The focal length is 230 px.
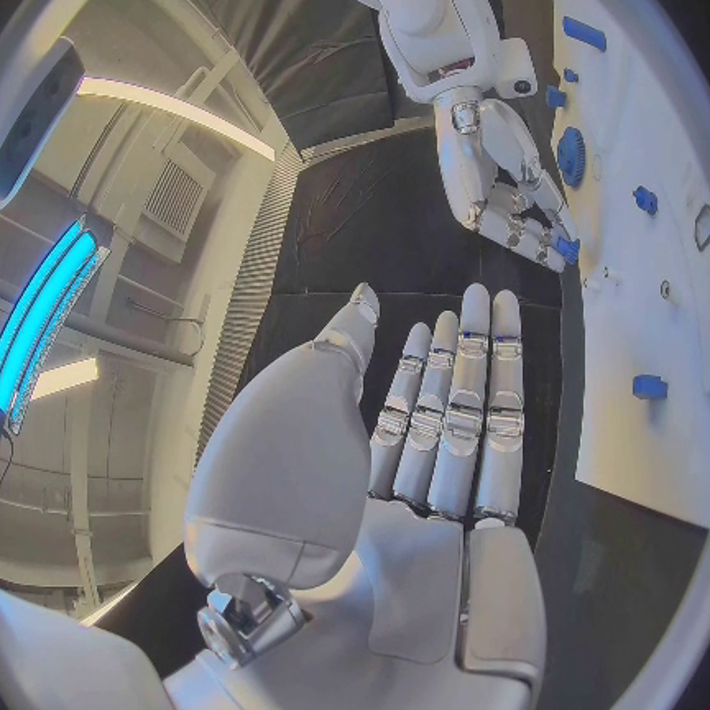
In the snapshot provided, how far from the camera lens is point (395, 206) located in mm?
941

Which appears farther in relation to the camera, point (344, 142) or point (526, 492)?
point (344, 142)

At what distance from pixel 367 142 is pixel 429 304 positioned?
97.0 centimetres

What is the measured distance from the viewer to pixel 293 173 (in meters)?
1.443

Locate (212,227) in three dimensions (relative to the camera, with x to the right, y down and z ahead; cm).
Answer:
(-145.7, -108.1, 191.0)

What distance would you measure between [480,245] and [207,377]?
68.65 inches

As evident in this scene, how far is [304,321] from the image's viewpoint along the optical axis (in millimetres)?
1067

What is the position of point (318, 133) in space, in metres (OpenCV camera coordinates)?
(-0.227, -1.156, 1.189)

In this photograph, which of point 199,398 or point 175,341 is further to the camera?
point 175,341

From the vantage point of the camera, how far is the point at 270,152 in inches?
66.72

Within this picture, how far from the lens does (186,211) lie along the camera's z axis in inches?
67.64

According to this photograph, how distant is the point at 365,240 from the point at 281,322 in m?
0.546

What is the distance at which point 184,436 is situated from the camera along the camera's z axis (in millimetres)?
1393

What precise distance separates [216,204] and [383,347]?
2416mm

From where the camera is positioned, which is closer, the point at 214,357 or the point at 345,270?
the point at 345,270

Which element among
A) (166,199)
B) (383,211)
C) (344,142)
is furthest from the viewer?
(166,199)

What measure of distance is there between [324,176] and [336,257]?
21.59 inches

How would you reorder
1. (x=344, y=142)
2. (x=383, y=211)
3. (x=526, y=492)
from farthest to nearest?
(x=344, y=142)
(x=383, y=211)
(x=526, y=492)

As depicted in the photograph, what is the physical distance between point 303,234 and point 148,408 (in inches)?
72.63

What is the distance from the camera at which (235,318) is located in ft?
4.642

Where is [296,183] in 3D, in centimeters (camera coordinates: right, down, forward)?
(-39.3, -95.8, 135.7)

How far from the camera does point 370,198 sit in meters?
1.017

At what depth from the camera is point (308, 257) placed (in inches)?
44.85
